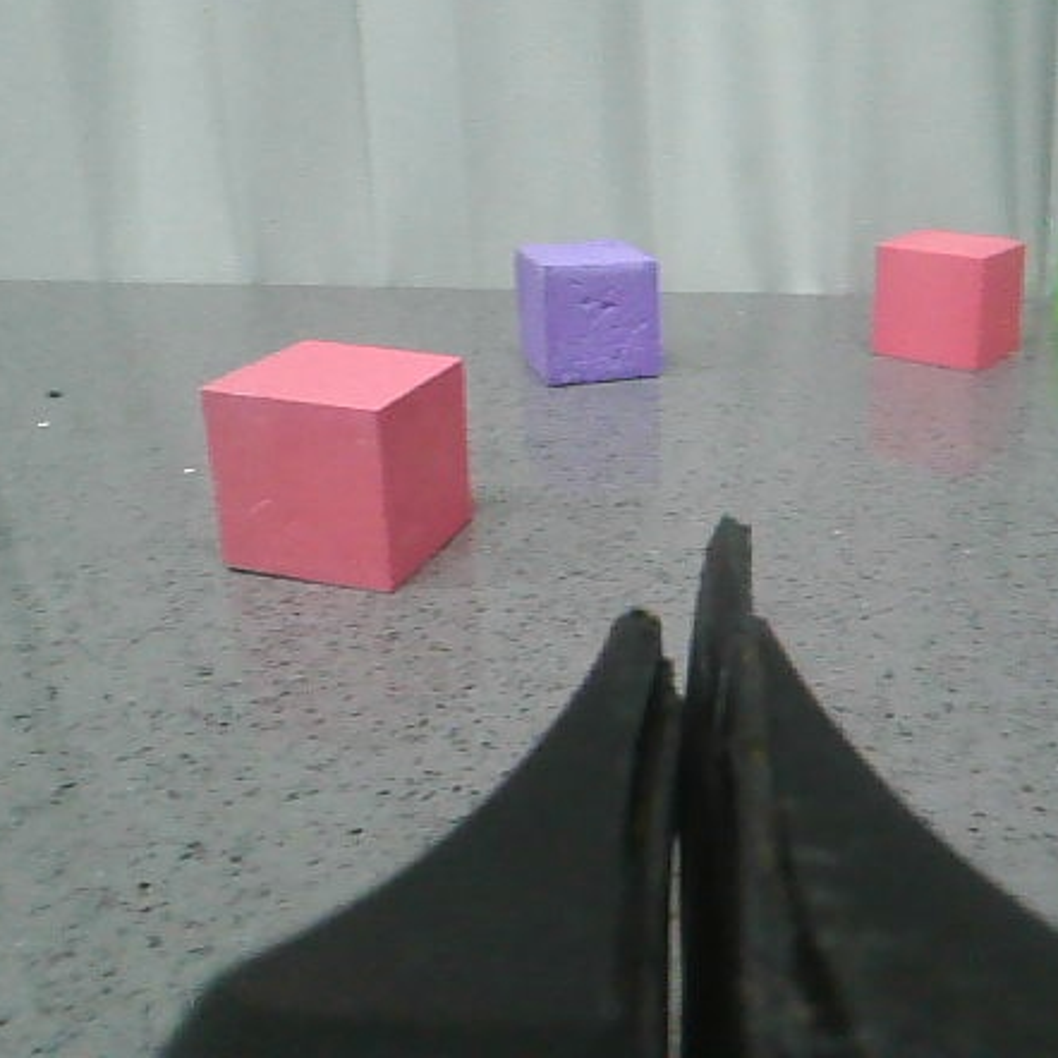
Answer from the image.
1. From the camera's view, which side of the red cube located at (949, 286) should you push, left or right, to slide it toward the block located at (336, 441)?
right
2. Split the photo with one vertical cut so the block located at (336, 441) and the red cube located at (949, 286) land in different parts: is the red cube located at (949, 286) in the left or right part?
right
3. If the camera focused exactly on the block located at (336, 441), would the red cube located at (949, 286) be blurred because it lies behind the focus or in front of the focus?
behind the focus
